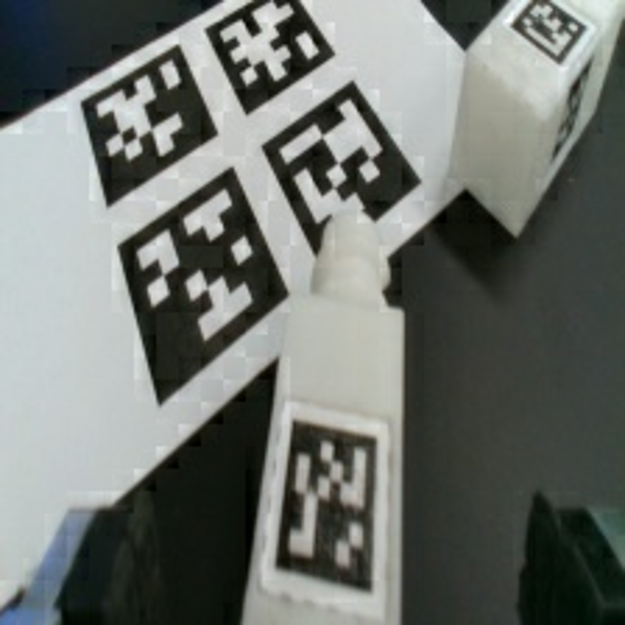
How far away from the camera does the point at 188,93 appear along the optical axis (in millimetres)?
202

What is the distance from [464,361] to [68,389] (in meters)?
0.129

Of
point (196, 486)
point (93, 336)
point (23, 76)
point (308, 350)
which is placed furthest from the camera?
point (23, 76)

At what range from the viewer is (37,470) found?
0.133m

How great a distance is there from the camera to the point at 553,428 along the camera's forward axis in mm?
133

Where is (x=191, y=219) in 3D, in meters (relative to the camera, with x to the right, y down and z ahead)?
(-0.049, -0.019, 0.172)

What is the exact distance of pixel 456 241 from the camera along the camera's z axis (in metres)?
0.163

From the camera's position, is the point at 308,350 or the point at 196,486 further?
the point at 196,486

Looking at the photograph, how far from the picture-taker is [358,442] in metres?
0.099

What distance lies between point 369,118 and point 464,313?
6.9 centimetres

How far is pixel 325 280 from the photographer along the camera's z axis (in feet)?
0.410

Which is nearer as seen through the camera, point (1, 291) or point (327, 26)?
point (1, 291)

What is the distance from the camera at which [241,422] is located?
13.7cm

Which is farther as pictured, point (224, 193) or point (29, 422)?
point (224, 193)

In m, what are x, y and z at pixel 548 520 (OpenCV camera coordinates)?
(0.041, 0.021, 0.078)

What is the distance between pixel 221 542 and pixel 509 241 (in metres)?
0.116

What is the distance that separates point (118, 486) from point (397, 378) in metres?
0.084

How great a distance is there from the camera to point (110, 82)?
207mm

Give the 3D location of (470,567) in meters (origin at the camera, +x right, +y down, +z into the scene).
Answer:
(0.041, 0.039, 0.118)

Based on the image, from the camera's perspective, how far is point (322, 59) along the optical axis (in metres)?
0.210

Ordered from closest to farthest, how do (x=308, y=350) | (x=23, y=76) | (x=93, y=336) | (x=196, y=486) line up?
(x=308, y=350)
(x=196, y=486)
(x=93, y=336)
(x=23, y=76)

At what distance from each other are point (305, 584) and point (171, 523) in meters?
0.055

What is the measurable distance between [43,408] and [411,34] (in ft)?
0.586
